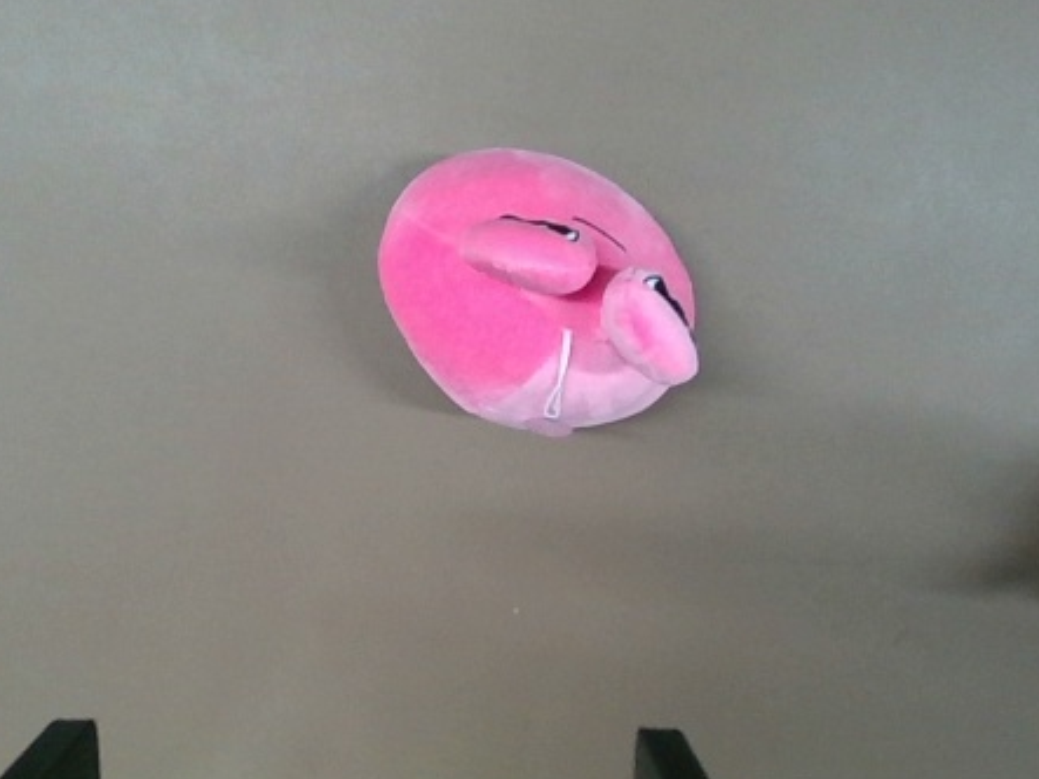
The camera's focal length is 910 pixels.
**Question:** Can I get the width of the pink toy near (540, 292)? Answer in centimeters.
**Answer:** About 15.1 cm, judging by the image.

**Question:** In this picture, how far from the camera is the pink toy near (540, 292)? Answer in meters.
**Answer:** It's roughly 0.437 m from the lens.

